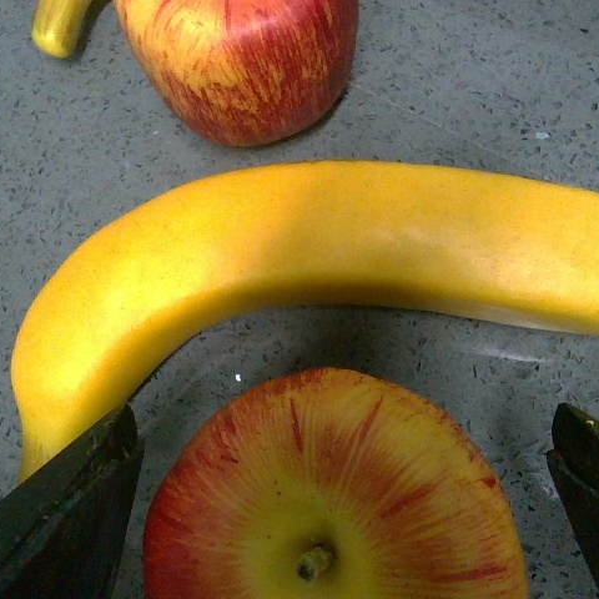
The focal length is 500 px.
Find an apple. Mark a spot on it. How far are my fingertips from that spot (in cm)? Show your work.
Where the fingertips would meet: pixel (334, 412), depth: about 10.2 cm
Apple: pixel (328, 498), depth: about 7.5 cm
Forward = object depth - fingertip depth = 7.5 - 10.2 = -2.7 cm
Right of the fingertips: about -0.3 cm
Down from the fingertips: about 0.8 cm
Straight-line distance = sqrt(forward^2 + right^2 + down^2) = sqrt((-2.7)^2 + (-0.3)^2 + 0.8^2) = 2.8 cm
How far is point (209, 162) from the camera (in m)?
0.178
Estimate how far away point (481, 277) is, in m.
0.118
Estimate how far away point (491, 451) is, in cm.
13.6
